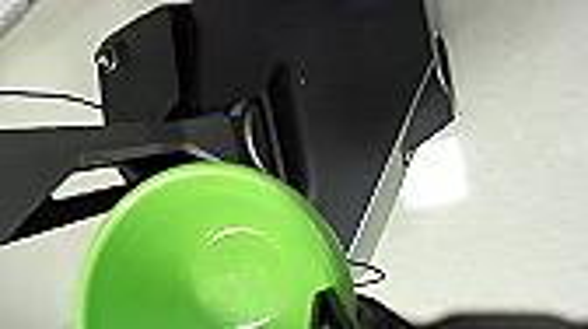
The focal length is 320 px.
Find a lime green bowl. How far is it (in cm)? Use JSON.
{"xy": [215, 253], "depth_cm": 18.2}
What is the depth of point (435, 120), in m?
0.47
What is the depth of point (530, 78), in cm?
60.3
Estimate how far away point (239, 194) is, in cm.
16.0
